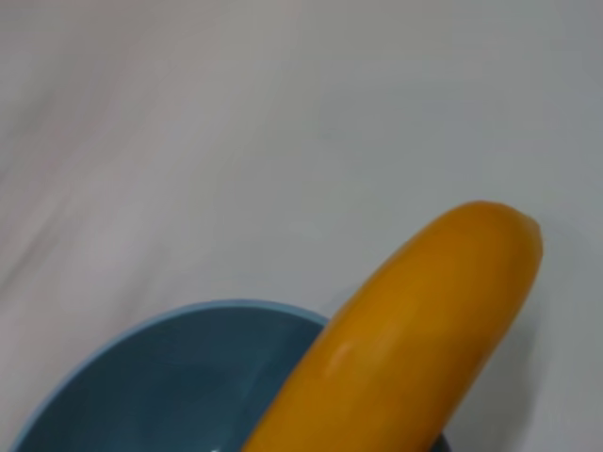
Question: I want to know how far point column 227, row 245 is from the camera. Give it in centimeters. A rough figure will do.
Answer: roughly 32 cm

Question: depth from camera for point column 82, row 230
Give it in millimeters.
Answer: roughly 356 mm

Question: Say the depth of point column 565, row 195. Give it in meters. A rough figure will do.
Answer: roughly 0.28 m

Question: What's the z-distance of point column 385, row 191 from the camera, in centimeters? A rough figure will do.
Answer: roughly 31 cm

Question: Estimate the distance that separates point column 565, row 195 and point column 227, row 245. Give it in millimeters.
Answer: roughly 175 mm

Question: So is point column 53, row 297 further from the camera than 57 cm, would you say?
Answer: no

